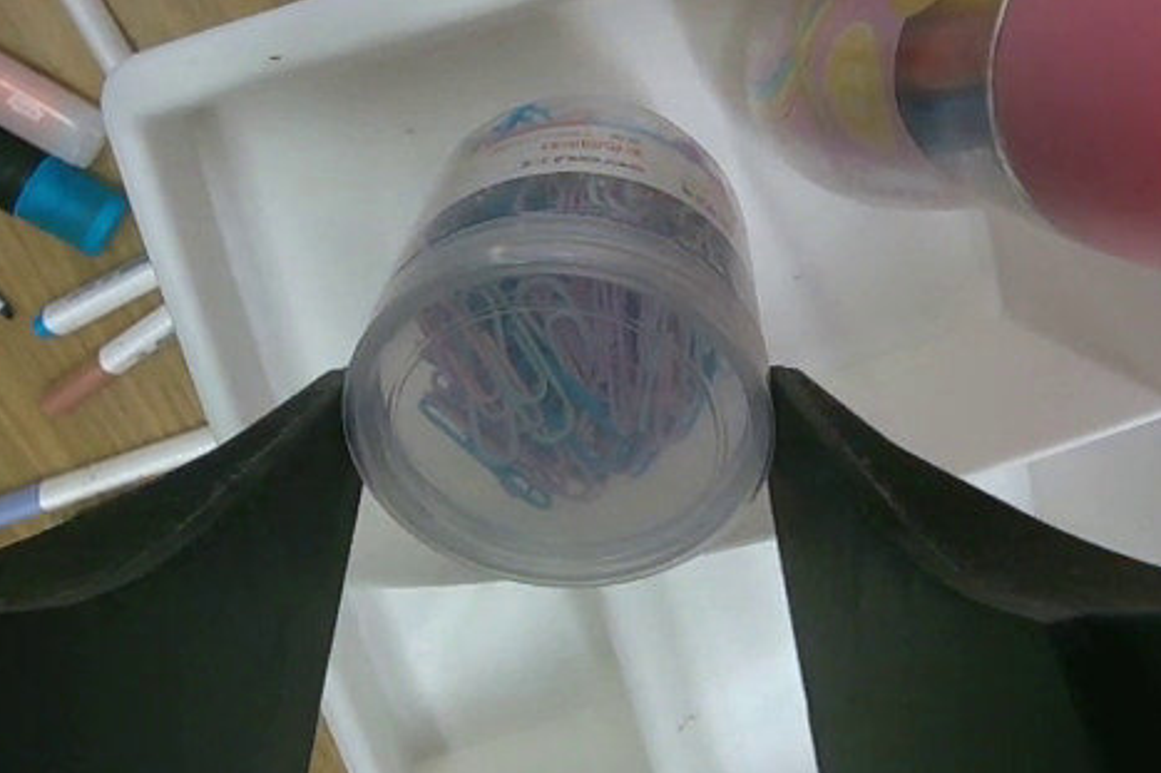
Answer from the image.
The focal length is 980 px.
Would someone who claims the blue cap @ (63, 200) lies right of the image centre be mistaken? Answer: yes
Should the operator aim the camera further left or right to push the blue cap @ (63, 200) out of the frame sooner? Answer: right
